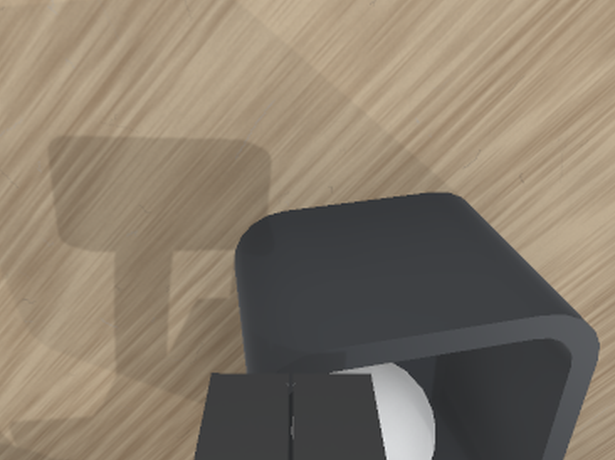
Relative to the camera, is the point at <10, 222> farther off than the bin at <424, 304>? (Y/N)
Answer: Y
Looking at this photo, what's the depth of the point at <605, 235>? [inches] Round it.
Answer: About 7 in
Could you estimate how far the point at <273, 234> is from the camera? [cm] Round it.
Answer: About 13 cm
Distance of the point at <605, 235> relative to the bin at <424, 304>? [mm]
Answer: About 97 mm
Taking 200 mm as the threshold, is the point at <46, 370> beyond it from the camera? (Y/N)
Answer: N
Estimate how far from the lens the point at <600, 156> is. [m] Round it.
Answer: About 0.15 m
